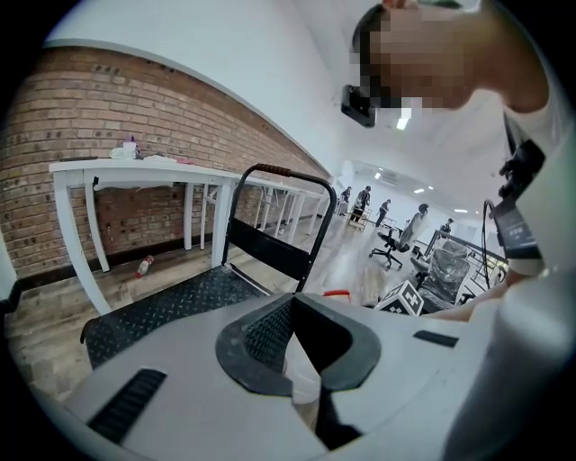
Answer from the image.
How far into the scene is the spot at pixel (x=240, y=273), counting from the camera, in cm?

The camera is 81.3cm from the spot at pixel (x=240, y=273).

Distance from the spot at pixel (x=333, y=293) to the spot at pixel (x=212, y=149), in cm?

About 135.4cm, straight-line.

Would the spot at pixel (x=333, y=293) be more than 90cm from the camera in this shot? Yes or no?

no

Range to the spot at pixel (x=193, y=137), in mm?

Roughly 806mm.

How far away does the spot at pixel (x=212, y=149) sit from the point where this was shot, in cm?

98.7cm or so.

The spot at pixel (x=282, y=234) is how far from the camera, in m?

I'd say 2.060m.

